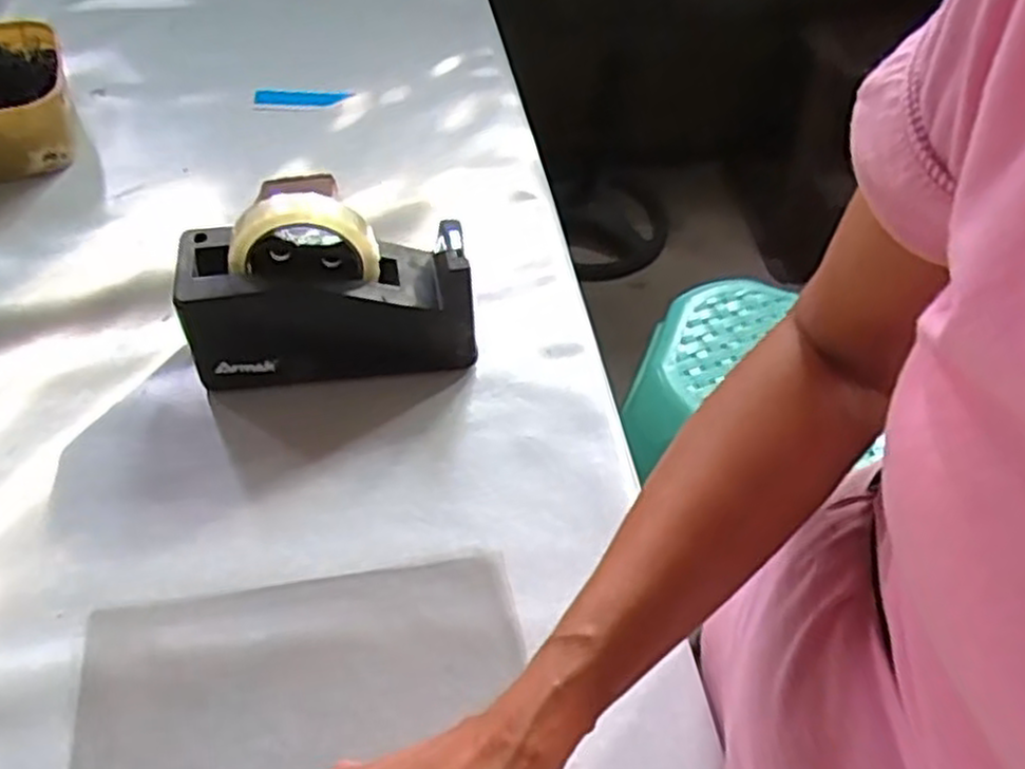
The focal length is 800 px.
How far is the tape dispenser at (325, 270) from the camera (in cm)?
56.9
